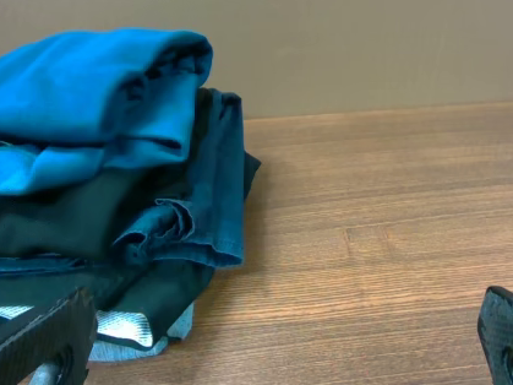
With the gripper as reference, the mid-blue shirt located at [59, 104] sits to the left.
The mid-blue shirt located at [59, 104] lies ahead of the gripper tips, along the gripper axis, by 7.8 inches.
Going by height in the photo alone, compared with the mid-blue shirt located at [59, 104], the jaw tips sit lower.
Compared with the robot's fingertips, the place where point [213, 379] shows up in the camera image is lower.
